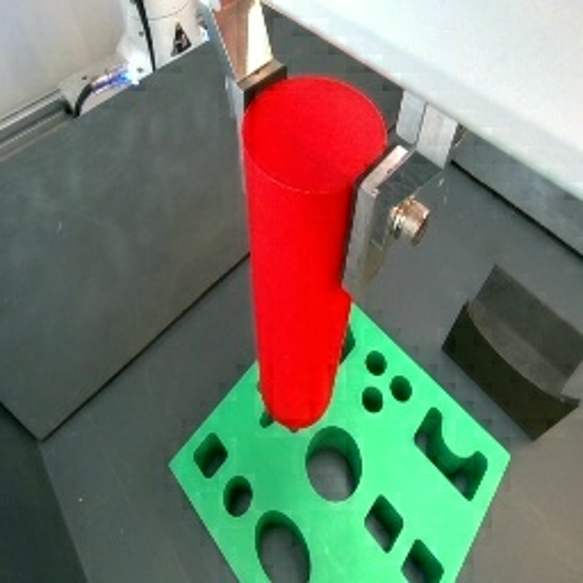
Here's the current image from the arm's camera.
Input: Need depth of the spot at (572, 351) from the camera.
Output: About 15.9 in
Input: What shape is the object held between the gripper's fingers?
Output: It is a cylinder.
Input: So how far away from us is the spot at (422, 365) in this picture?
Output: About 16.8 in
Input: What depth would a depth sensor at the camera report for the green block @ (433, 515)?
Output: About 12.2 in
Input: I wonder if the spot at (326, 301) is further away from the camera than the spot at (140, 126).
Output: Nope
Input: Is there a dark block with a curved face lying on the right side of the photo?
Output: Yes, a dark block with a curved face is on the right.
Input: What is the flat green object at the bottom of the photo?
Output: It is a board with variously shaped holes cut into it.
